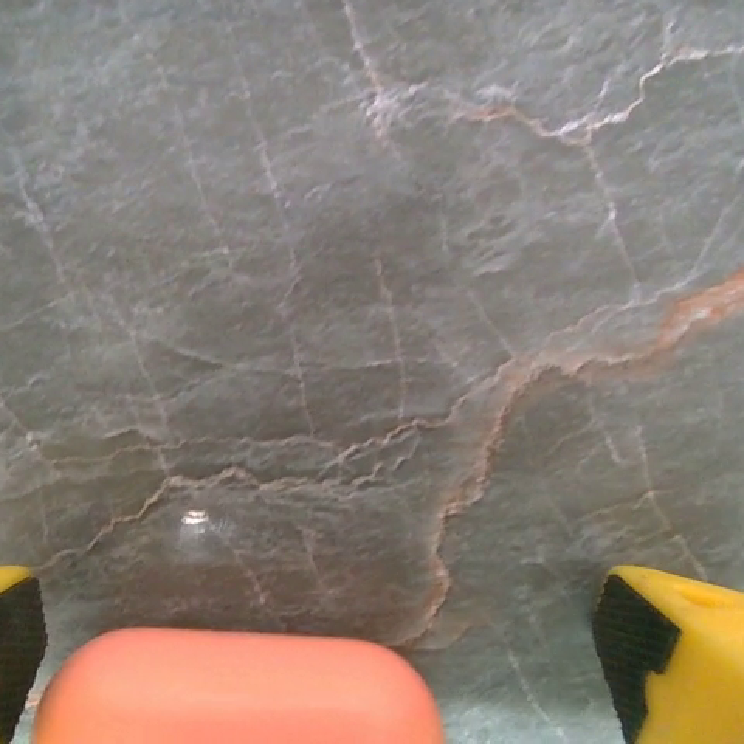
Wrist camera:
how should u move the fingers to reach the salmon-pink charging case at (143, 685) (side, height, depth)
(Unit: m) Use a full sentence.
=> Using the gripper's own axes, the move from the fingertips to the salmon-pink charging case at (143, 685) is 0.024 metres to the left, 0.003 metres down and 0.013 metres back.
